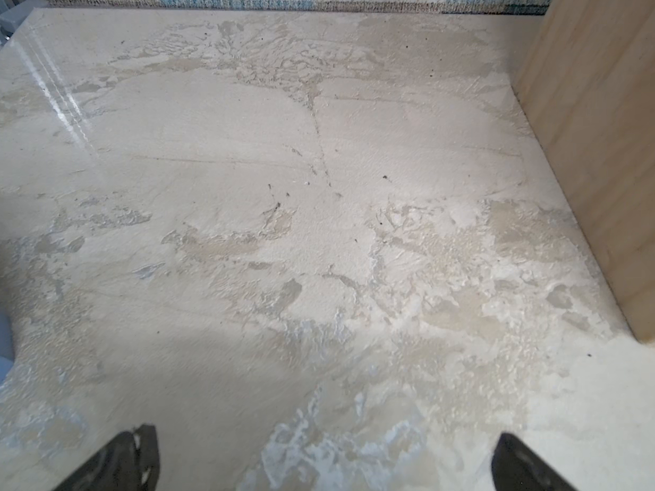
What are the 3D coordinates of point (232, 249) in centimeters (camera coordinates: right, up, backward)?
(-5.3, -0.2, -19.6)

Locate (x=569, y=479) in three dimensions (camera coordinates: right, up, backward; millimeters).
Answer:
(97, -88, -144)

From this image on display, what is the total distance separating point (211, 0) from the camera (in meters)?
0.354

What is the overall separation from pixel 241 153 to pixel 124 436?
0.182m

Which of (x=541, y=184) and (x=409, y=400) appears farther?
(x=541, y=184)

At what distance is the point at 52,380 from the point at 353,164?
0.631 ft

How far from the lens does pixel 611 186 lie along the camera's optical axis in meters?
0.198

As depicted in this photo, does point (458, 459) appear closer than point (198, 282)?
Yes

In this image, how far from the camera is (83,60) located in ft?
0.948

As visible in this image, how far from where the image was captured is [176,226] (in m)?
0.202

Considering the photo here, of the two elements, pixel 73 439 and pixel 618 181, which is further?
pixel 618 181

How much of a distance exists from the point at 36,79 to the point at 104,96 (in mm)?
63

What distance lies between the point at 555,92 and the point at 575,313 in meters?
0.142

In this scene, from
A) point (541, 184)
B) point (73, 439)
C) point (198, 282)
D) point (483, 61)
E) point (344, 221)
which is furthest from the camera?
point (483, 61)

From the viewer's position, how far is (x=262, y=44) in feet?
1.025

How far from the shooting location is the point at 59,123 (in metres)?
0.247

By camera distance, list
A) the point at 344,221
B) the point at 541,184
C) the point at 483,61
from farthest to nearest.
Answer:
1. the point at 483,61
2. the point at 541,184
3. the point at 344,221

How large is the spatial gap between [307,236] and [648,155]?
17.4cm

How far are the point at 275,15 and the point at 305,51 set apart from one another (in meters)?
0.063

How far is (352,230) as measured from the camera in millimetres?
207

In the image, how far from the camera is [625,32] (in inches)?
7.59

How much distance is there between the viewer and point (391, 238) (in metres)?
0.205

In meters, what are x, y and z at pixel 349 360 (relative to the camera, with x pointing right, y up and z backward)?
(0.010, -0.050, -0.166)
